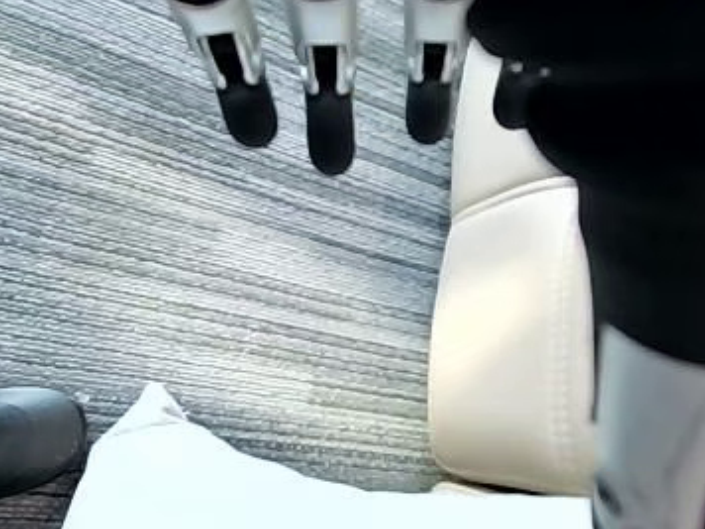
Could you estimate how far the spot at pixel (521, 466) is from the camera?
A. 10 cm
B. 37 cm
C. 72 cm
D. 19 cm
B
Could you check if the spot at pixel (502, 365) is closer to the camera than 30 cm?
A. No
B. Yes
A
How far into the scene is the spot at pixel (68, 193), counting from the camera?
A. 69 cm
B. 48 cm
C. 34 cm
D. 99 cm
B
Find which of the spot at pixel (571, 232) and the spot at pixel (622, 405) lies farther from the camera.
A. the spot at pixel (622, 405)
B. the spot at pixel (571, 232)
B
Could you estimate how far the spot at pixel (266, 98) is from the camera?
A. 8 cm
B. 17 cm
B
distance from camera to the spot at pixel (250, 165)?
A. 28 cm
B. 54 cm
B
